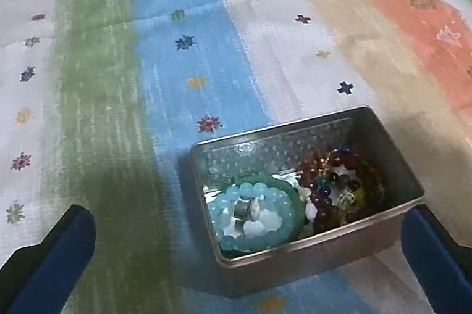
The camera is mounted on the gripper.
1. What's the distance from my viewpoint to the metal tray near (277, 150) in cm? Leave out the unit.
29
